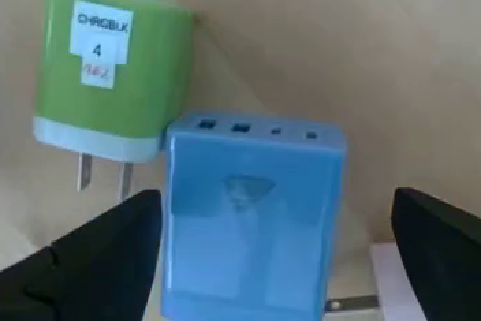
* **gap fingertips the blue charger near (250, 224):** 0.4 inches
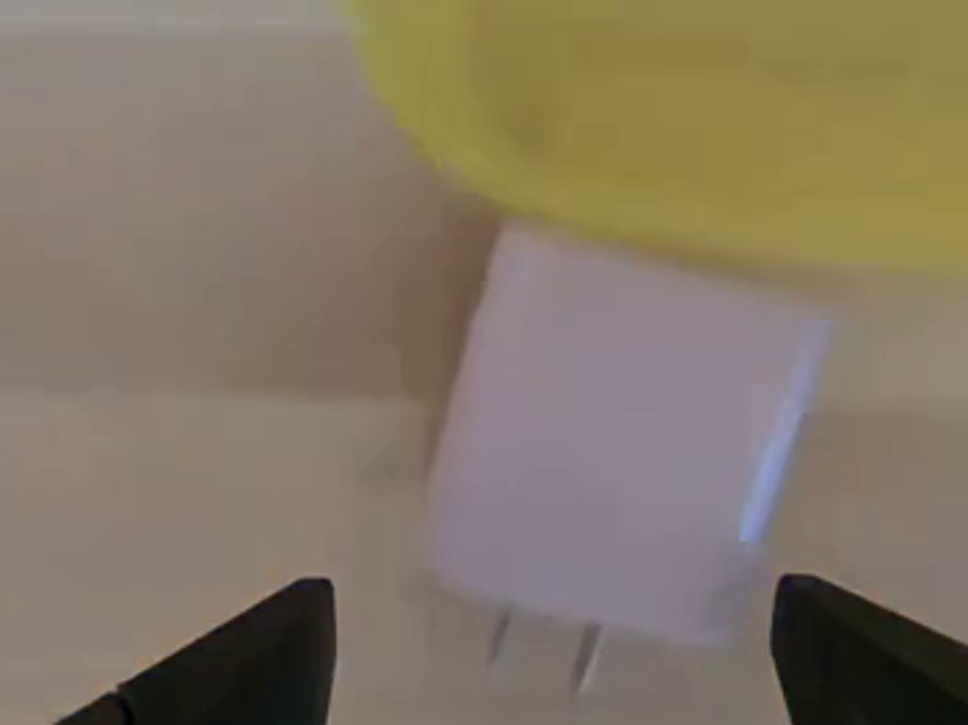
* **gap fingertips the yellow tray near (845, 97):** 3.1 inches
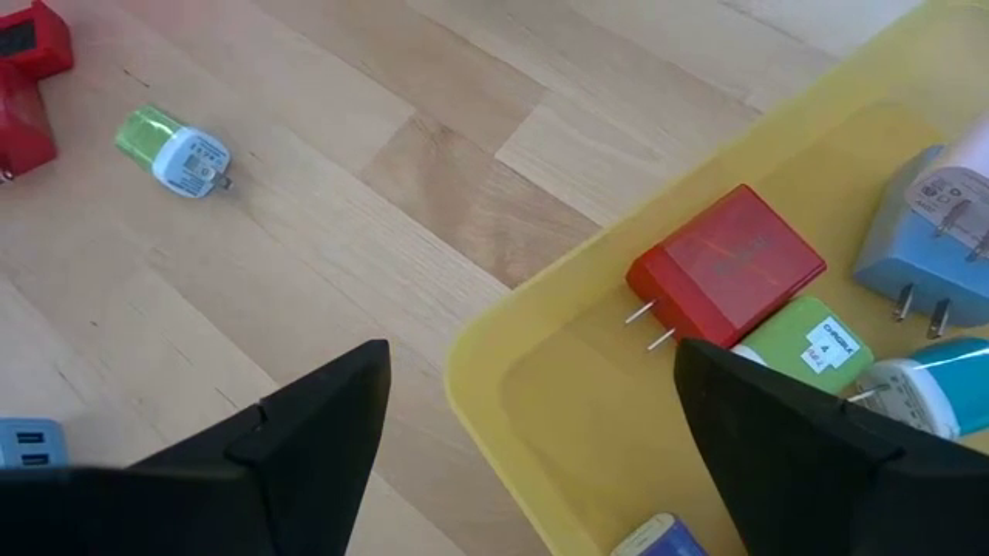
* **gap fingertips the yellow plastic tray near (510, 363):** 4.0 inches
